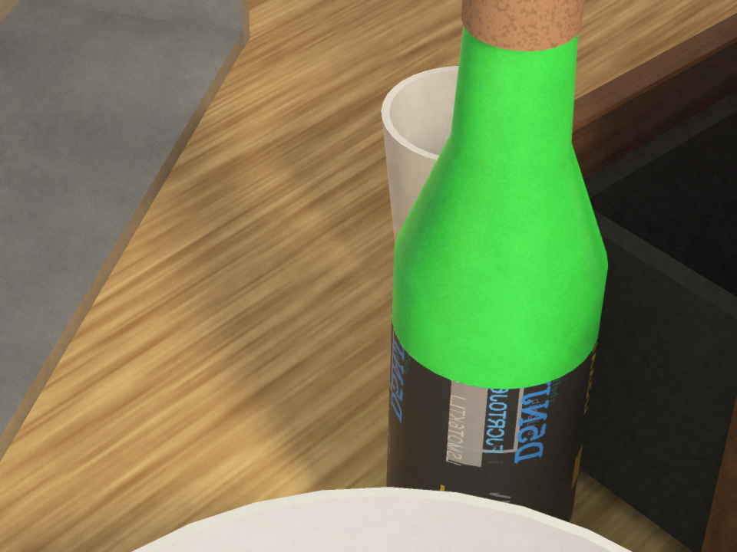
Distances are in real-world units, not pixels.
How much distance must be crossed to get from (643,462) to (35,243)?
10.63 inches

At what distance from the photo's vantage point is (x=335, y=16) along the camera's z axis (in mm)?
812

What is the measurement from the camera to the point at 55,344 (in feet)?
1.977

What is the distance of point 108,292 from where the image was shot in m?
0.641

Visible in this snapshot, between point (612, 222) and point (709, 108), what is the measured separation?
78 mm

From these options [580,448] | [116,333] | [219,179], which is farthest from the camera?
[219,179]

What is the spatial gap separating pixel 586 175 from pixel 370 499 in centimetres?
16.0

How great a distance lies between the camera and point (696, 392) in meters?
0.492

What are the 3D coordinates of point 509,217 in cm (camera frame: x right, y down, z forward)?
(3.7, -1.5, 41.0)

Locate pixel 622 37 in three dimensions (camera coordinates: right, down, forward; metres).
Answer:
(0.129, -0.121, 0.800)

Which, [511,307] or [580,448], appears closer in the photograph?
[511,307]

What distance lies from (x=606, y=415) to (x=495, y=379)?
4.34 inches

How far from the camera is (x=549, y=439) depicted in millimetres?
454

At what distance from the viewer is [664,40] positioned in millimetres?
799

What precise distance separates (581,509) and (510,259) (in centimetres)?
16.9

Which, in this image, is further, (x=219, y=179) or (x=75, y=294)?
(x=219, y=179)

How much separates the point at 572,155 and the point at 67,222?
30.3 cm

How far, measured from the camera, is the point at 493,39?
15.12 inches

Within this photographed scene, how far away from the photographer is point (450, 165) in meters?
0.416

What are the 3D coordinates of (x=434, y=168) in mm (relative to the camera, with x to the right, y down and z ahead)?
(18, -29, 426)

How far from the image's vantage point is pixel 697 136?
53.8cm

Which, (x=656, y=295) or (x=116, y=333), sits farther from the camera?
(x=116, y=333)

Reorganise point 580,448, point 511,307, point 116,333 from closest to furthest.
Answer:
point 511,307 < point 580,448 < point 116,333
